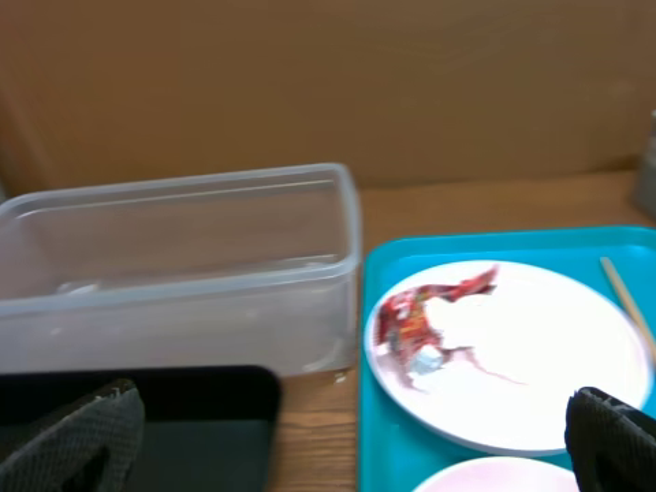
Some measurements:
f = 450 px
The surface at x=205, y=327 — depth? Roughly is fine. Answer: From the viewpoint of this photo, the surface at x=205, y=327 is 29 cm away.
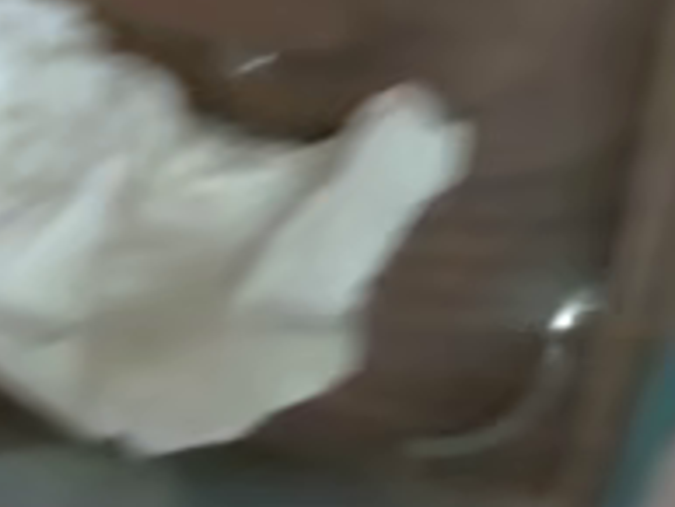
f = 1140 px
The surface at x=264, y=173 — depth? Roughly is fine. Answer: From the viewpoint of this photo, the surface at x=264, y=173 is 21 cm away.
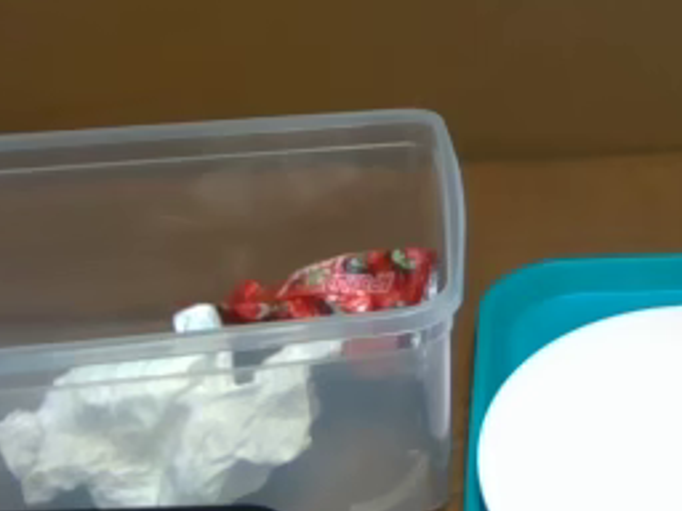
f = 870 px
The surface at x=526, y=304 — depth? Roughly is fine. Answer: From the viewpoint of this photo, the surface at x=526, y=304 is 43 cm away.
